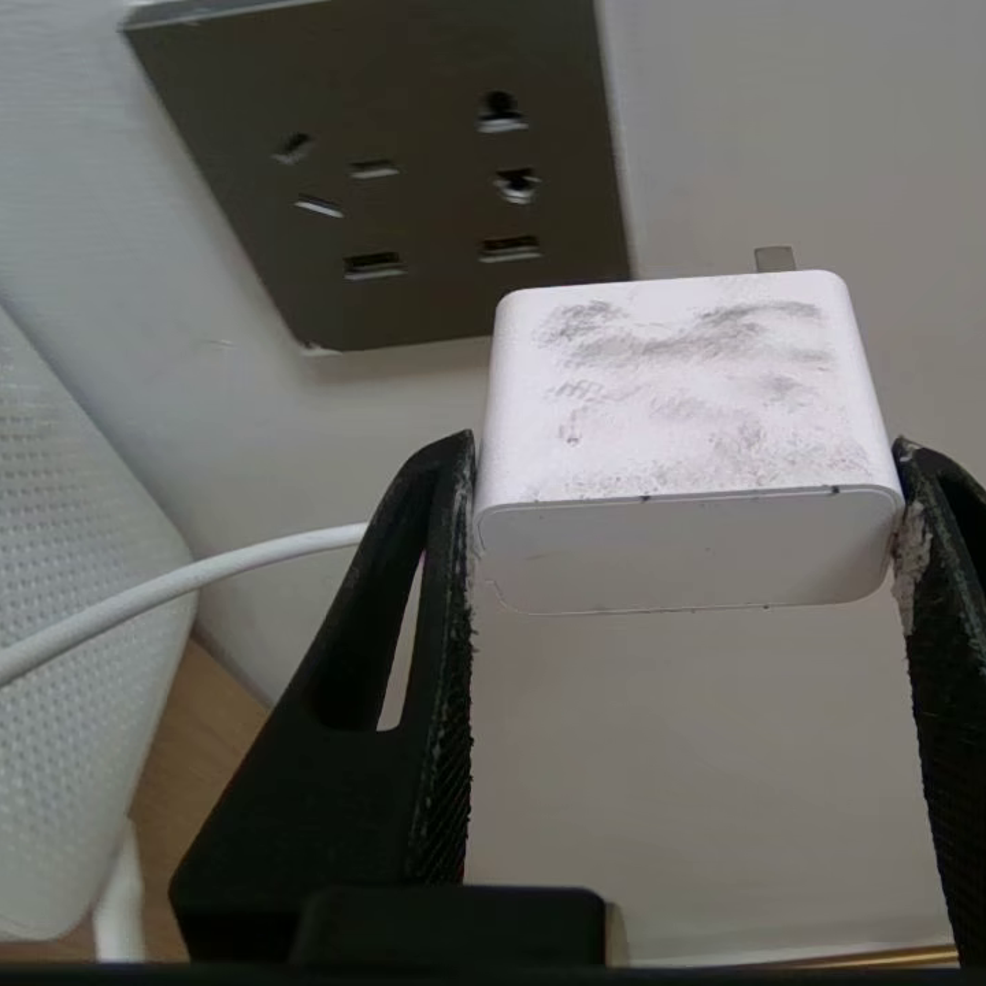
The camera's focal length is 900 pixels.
- will need to grip the white adapter seen at [688, 481], how wide is it
Give it in centimetres. Reply in plain English.
- It's about 5.5 cm across.
- Who's closer to the camera, the dark grey wall socket or the white adapter seen at [688, 481]? Reply in plain English.
- The white adapter, it seems.
